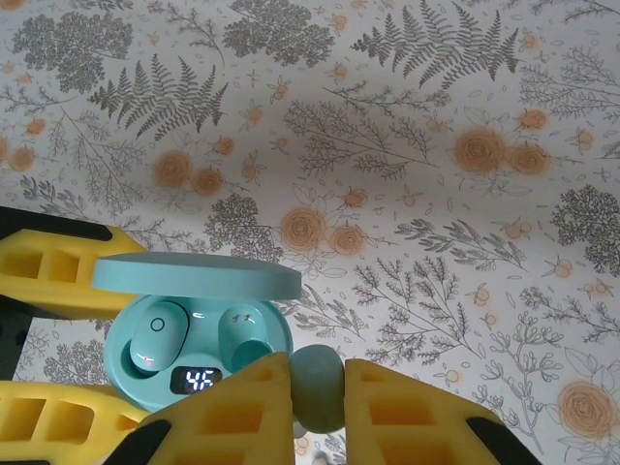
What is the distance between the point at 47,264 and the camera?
4.70 inches

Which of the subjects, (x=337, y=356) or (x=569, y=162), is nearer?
(x=337, y=356)

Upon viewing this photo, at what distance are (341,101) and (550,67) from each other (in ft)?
0.641

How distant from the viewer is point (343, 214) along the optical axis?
34.1cm

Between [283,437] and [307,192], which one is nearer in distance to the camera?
[283,437]

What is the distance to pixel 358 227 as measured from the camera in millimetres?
336

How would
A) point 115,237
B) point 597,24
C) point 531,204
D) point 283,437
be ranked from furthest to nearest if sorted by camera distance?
point 597,24
point 531,204
point 115,237
point 283,437

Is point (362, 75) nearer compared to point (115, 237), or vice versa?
point (115, 237)

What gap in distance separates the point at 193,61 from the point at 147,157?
0.116 m

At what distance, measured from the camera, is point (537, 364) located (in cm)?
29.1

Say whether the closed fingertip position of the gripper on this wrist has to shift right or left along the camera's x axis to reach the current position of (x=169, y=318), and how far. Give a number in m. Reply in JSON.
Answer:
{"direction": "left", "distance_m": 0.045}

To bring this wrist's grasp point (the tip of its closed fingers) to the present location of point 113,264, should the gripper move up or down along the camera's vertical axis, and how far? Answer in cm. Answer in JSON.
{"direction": "up", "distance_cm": 2.7}

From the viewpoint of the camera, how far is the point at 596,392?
0.282m

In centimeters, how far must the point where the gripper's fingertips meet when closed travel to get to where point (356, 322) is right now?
23.0

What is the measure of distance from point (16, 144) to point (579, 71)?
57.4cm

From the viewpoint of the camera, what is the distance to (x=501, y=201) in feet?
1.064

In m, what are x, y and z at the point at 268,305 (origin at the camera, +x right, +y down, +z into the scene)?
(-0.015, 0.025, 0.128)

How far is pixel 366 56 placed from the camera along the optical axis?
375mm

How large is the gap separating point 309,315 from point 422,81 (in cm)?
24.3

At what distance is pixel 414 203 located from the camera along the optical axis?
0.334 m

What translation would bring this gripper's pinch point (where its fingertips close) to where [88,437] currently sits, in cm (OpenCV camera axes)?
(-6.6, 2.4, 1.5)

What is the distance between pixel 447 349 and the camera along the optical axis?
0.994 ft

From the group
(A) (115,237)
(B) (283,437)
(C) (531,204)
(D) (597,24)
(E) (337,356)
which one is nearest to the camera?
(B) (283,437)

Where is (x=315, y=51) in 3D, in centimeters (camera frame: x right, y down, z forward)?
(0.3, -18.4, 38.4)

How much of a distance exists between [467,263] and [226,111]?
10.68 inches

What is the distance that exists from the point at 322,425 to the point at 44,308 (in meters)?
0.107

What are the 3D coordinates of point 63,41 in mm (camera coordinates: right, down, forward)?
(-290, -222, 435)
